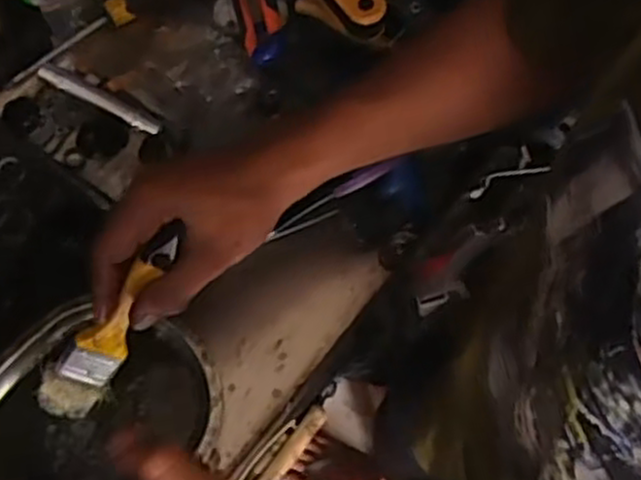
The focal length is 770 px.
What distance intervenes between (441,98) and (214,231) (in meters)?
0.16

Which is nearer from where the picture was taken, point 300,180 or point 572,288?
point 572,288

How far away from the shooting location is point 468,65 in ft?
1.53

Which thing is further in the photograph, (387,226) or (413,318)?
(413,318)

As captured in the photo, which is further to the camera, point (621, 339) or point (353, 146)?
point (353, 146)

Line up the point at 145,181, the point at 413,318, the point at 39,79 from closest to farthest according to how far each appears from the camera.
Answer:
1. the point at 145,181
2. the point at 39,79
3. the point at 413,318

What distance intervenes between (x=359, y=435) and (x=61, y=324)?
89.7 centimetres

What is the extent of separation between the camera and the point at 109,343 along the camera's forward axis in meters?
0.50

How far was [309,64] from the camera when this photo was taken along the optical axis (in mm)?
679

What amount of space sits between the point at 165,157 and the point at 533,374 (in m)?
0.35

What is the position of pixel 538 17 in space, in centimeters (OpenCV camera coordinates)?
(12.2, -12.6, 44.7)

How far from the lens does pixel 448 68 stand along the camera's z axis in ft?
1.53

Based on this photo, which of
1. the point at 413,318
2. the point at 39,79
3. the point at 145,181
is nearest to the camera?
the point at 145,181

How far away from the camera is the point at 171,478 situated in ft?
1.05

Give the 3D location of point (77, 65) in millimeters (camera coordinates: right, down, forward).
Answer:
(-201, -145, 624)

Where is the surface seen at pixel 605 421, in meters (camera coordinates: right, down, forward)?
(0.112, 0.072, 0.318)

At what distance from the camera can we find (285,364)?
572mm

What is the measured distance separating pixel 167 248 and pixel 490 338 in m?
0.21

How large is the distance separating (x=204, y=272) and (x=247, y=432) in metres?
0.15

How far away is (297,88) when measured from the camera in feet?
2.27

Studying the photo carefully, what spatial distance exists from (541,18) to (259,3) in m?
0.26

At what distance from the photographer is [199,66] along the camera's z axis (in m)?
0.62

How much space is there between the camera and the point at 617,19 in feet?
1.46
